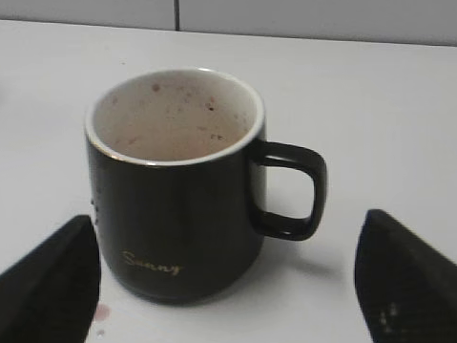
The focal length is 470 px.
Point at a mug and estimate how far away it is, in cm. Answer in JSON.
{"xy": [179, 152], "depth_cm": 26.7}
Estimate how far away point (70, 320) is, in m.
0.101
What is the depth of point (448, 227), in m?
0.277
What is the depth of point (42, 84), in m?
0.389
